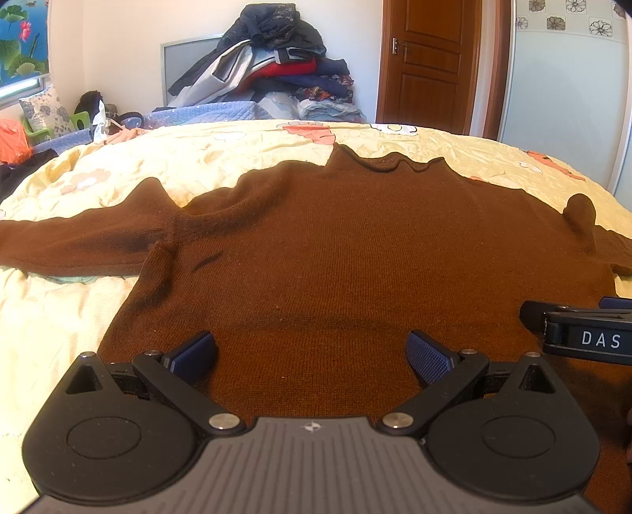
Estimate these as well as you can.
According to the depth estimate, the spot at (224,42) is 1477 mm from the camera.
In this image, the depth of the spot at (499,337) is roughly 144 mm.
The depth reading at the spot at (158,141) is 479 mm.
